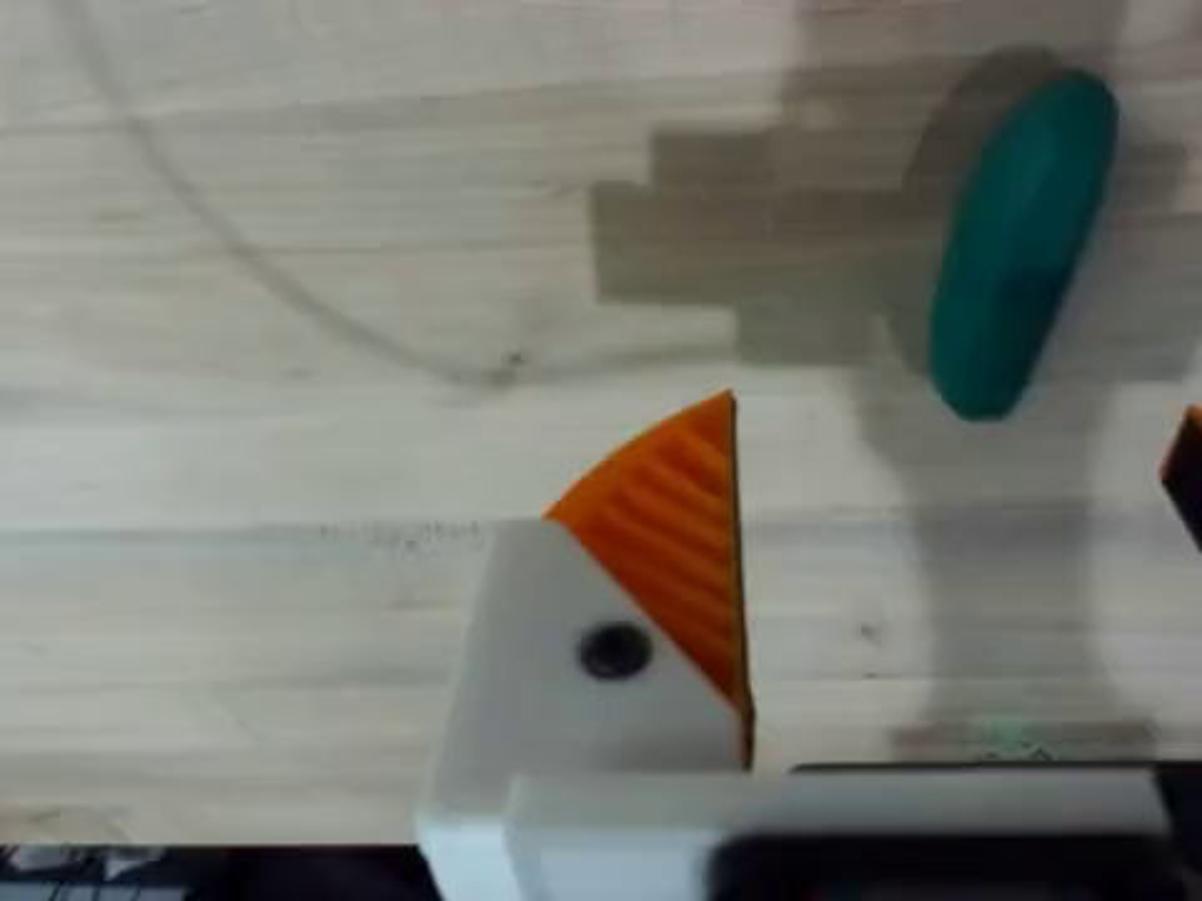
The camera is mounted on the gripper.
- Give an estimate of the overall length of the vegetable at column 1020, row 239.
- The length of the vegetable at column 1020, row 239 is about 8.0 centimetres.
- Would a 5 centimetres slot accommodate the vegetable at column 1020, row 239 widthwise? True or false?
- true
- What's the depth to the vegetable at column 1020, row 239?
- The depth of the vegetable at column 1020, row 239 is 20.3 centimetres.
